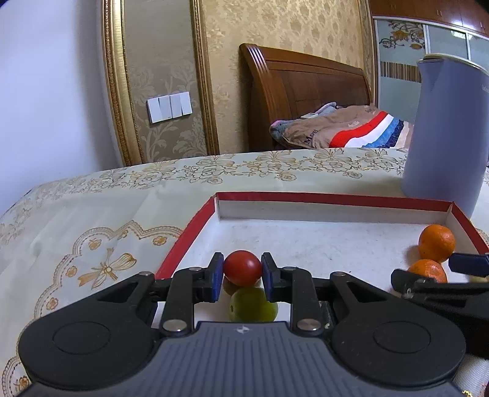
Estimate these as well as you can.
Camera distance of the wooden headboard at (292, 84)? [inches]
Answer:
45.0
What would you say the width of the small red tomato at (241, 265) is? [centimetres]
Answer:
2.4
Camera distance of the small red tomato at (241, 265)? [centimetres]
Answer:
13.7
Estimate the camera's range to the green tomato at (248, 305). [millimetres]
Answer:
140
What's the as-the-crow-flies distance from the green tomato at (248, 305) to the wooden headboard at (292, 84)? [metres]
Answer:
1.273
